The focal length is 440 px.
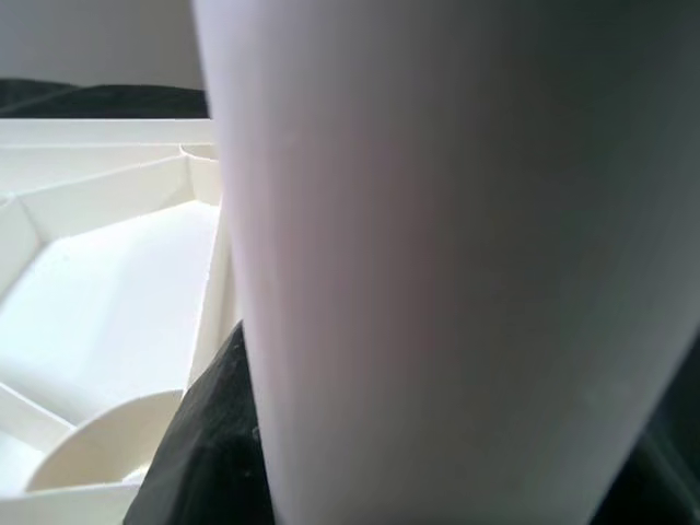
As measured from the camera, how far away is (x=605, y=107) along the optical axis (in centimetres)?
4.0

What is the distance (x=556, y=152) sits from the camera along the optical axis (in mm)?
41

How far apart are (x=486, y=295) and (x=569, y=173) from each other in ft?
0.048

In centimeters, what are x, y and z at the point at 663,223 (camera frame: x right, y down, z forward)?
(3.3, -0.4, 4.6)

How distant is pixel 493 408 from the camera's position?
0.174 ft

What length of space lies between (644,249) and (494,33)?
0.093 feet

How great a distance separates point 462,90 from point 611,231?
0.070 feet

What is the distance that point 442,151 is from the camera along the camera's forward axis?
0.138 ft

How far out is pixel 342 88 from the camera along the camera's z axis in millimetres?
43

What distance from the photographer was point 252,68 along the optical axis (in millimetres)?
48

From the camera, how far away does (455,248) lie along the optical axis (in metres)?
0.045

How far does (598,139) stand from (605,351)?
26 mm

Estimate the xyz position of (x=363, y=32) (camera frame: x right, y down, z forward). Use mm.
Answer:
(1, -21, 41)

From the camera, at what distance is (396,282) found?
4.8 cm

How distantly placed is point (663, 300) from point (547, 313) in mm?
17

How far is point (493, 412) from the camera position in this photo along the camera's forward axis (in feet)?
0.175

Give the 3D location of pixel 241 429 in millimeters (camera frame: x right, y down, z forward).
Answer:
(-15, 24, 62)
